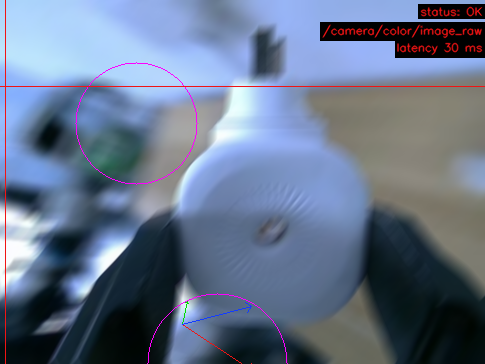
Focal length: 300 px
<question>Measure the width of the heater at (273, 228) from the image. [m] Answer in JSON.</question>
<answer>{"value_m": 0.051}</answer>
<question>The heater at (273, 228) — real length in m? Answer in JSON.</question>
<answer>{"value_m": 0.090}</answer>
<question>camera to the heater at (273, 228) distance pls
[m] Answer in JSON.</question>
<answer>{"value_m": 0.090}</answer>
